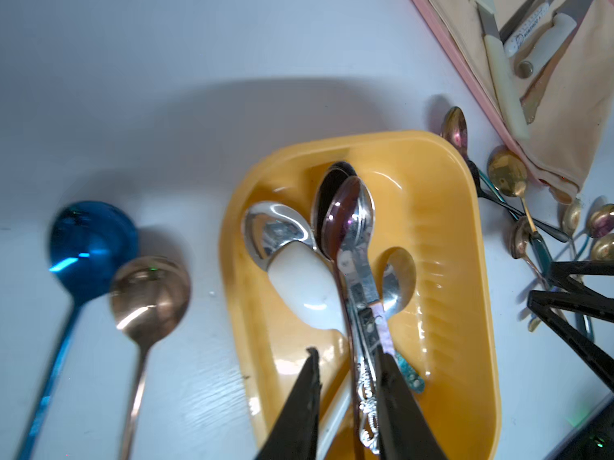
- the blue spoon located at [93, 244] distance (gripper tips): 13.9 centimeters
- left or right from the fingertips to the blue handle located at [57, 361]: Left
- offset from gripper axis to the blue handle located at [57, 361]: Left: 15.9 centimeters; down: 4.8 centimeters
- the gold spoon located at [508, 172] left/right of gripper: Right
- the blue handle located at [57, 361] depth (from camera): 15.0 centimeters
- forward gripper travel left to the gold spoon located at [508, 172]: 20.9 centimeters
